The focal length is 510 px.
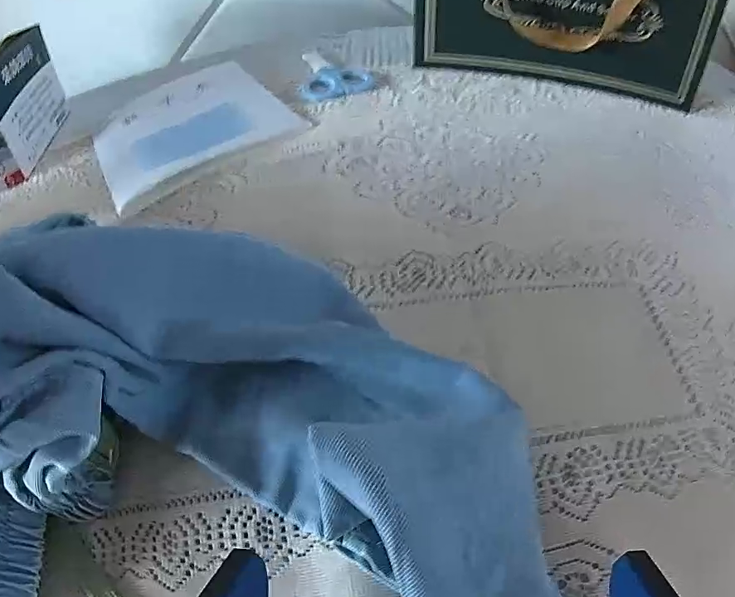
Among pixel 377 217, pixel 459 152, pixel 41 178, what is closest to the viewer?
pixel 377 217

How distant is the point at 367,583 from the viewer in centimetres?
18.7

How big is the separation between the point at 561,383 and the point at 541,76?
1.089ft

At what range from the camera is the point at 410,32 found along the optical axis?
1.744ft

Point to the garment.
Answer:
[174,353]

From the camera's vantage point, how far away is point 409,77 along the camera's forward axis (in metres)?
0.452

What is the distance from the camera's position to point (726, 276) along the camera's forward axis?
0.282 meters

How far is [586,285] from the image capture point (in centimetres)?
28.0

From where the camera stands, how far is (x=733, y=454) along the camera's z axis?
0.205 m

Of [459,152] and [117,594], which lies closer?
[117,594]

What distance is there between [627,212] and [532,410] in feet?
0.586

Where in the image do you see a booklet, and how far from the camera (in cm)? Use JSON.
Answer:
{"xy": [191, 129], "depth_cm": 40.9}

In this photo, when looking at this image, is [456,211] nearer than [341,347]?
No

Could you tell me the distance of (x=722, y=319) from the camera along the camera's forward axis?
26.0 cm

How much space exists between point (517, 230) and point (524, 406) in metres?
0.124

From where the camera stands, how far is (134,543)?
20.5 cm

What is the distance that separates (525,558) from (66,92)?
86.7 cm

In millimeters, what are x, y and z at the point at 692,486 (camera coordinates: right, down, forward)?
(156, 84, 197)

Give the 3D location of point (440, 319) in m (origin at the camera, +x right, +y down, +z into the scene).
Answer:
(0.039, 0.011, 0.270)

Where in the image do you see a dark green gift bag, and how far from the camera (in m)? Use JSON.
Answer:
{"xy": [564, 5], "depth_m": 0.372}
